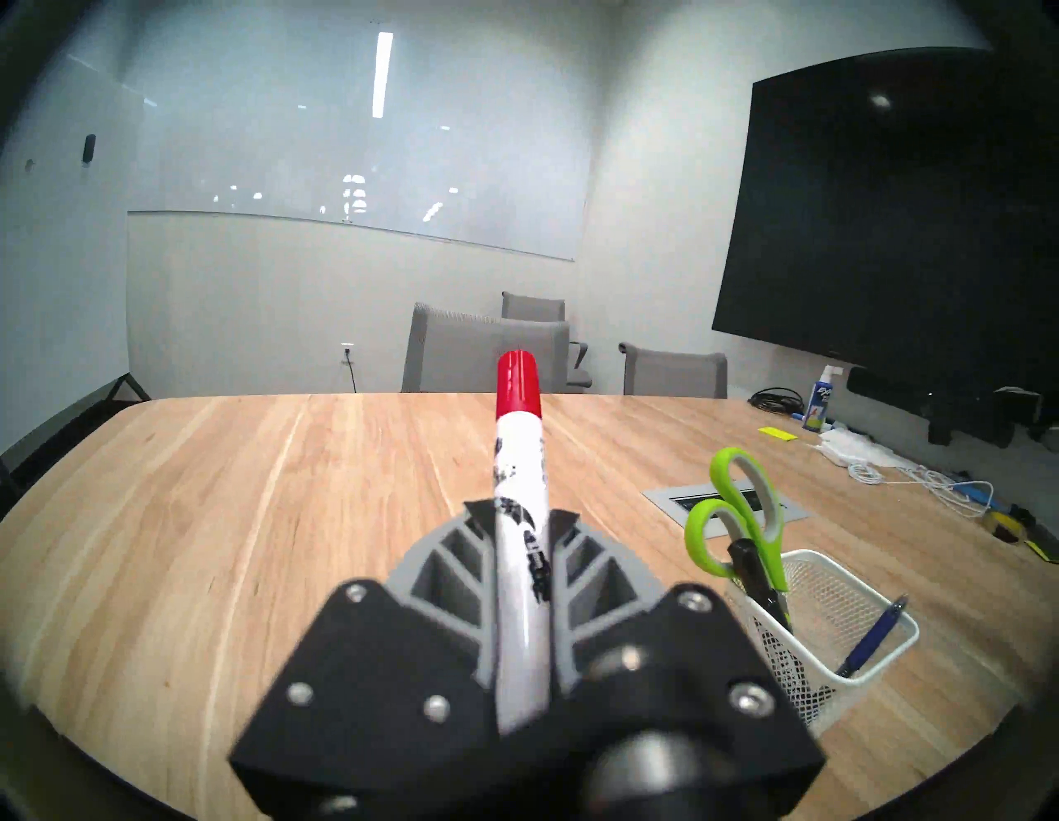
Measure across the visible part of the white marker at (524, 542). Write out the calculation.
Actual span ≈ 1.3 cm
Opposite edges: (496, 542), (548, 542)
Span in the image = 548 - 496 = 52 px
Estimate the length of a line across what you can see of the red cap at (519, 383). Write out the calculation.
Actual span ≈ 1.7 cm
Opposite edges: (497, 384), (538, 383)
Span in the image = √((538 - 497)² + (384 - 383)²) = 41 px
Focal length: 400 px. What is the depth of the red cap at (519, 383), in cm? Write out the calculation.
Distance from the camera = focal length × actual span / span in the image = 400 × 1.7 / 41 = 16.6 cm
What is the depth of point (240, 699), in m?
0.203
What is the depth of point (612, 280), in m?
2.354
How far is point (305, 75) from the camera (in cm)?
183.8
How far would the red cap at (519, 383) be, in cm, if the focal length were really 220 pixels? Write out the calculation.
Distance from the camera = focal length × actual span / span in the image = 220 × 1.7 / 41 = 9.1 cm
